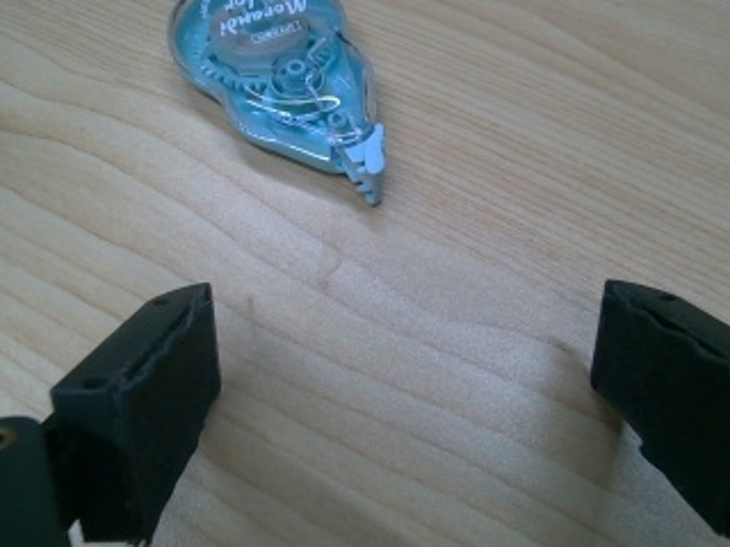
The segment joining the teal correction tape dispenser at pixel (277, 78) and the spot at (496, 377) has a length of 9 centimeters.
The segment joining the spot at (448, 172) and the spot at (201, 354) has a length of 8 centimeters.
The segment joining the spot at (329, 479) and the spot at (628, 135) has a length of 12 centimeters.
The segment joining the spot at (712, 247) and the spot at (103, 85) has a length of 17 centimeters.
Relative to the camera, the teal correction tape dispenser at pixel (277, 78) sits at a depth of 13 centimeters.
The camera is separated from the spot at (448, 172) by 13 centimeters.
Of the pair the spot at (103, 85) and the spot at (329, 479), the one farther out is the spot at (103, 85).
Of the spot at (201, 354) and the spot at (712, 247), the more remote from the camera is the spot at (712, 247).
